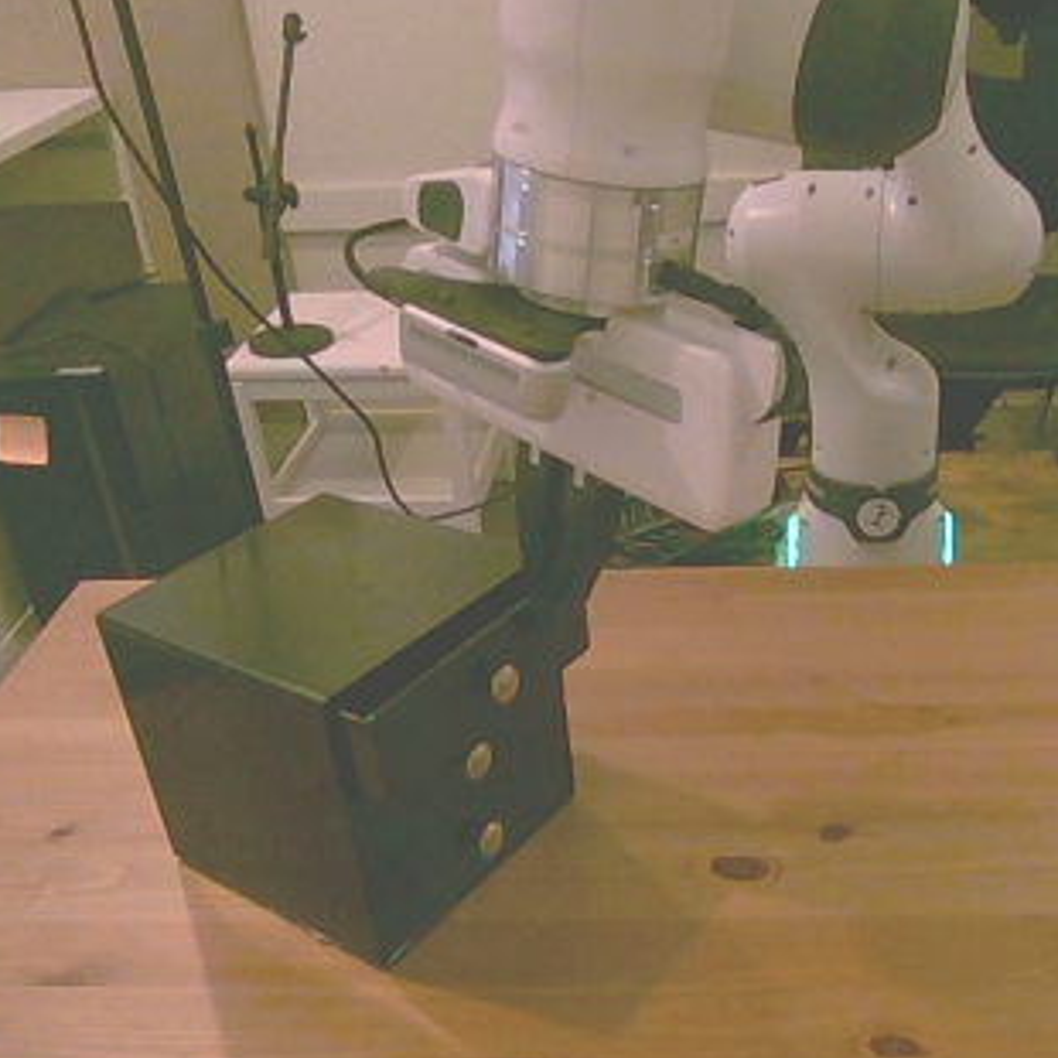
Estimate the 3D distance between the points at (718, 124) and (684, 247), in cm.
8.2
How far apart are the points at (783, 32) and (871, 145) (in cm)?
5.7
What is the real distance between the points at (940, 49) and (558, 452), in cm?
22.4
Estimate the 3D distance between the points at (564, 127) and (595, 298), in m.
0.063
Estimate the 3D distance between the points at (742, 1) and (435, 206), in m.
0.149
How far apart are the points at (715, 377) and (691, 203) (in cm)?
7.0
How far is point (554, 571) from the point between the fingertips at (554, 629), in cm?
4.0
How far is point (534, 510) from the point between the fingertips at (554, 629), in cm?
6.5
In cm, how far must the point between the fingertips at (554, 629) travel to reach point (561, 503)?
7.5
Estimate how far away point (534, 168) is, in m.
0.502
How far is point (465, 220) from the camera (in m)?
0.546
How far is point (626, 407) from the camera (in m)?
0.548
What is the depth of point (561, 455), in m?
0.593
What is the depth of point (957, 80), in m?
0.547
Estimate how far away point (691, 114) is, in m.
0.503
